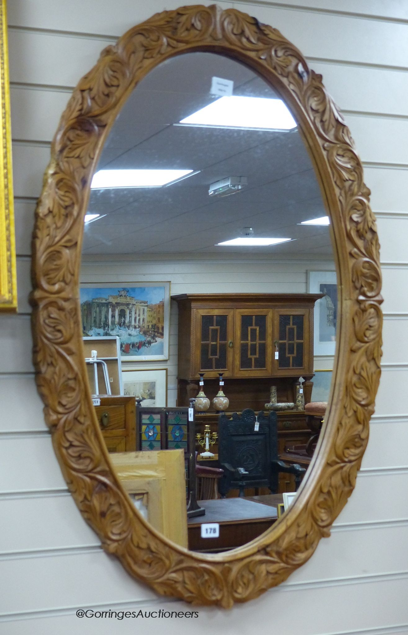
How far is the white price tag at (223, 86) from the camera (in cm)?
144.8
